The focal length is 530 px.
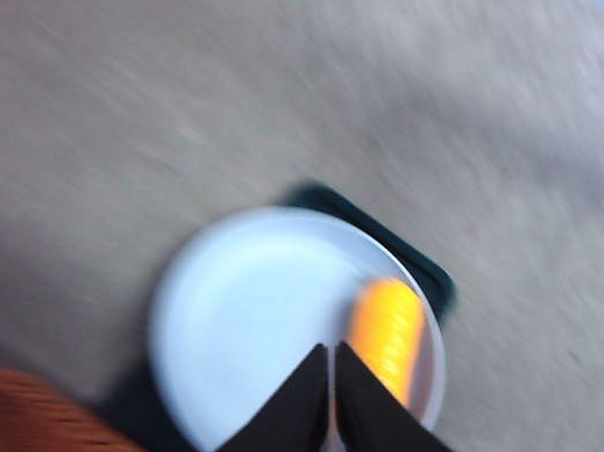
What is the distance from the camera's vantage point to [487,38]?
63.6cm

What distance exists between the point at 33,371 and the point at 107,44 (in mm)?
303

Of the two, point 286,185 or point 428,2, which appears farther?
point 428,2

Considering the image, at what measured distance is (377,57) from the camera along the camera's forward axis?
22.71 inches

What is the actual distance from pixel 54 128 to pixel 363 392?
0.43m

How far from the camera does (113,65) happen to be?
493 mm

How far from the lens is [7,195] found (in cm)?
41.1

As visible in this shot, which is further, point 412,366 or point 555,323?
point 555,323

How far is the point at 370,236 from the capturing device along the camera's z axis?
0.46 meters

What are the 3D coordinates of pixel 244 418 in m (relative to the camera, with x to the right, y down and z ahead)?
(-0.038, 0.130, 0.358)

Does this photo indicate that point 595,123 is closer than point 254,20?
No

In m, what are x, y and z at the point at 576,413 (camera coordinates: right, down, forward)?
(0.219, 0.150, 0.412)

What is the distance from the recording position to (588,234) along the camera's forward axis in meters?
0.51

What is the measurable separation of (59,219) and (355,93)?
0.987ft

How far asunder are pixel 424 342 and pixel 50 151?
0.33 m

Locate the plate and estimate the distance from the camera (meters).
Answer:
(242, 313), 0.397 meters

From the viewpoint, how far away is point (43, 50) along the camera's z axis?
1.592ft

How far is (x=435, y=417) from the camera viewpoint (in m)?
0.38
